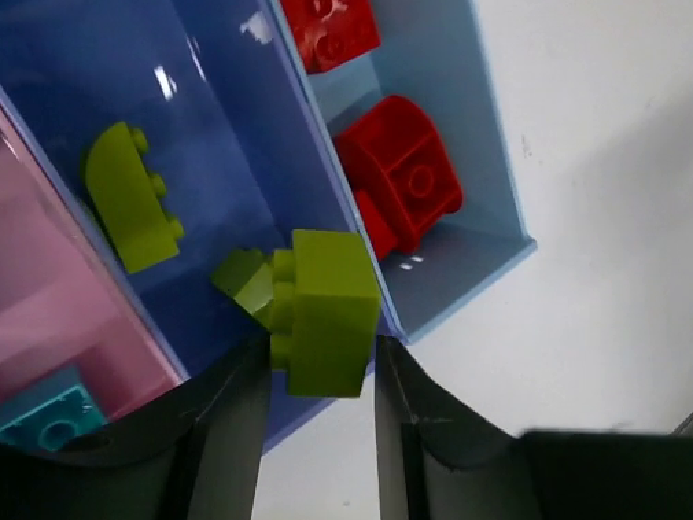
which is farther from the gripper fingertips, the small yellow-green plastic brick at pixel (244,276) or the red lego at pixel (394,157)?
Answer:
red lego
Reply with right or left: which side of the yellow-green lego at pixel (143,232) is the red lego at pixel (394,157) on in the image?
Answer:
right
